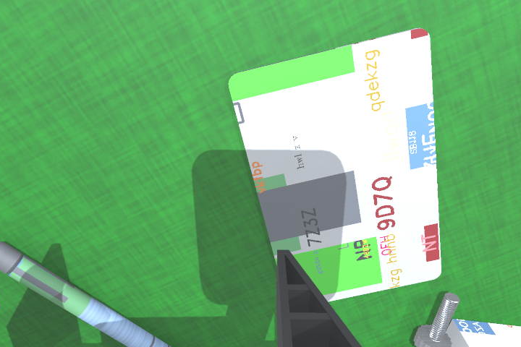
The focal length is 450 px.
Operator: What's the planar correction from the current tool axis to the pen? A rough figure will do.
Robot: The offset is 32 mm left and 32 mm down.
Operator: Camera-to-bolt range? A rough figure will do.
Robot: Roughly 155 mm.
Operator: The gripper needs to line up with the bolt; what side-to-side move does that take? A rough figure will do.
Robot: Approximately 91 mm right.
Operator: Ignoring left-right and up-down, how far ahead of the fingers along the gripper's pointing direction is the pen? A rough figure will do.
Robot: About 29 mm.
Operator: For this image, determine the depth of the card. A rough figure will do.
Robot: It's 132 mm away.
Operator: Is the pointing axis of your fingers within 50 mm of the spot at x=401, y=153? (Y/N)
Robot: N.
